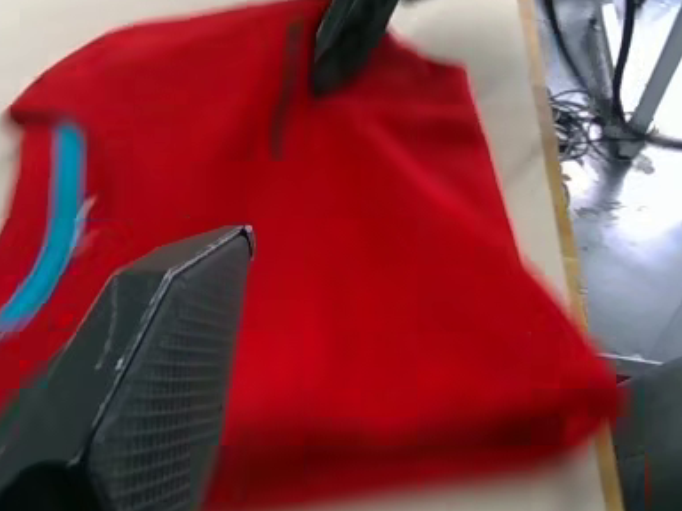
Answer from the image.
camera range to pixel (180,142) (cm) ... 26.5
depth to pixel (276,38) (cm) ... 30.7
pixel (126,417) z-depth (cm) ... 6.4
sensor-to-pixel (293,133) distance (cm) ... 28.2
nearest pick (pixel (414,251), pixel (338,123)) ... pixel (414,251)
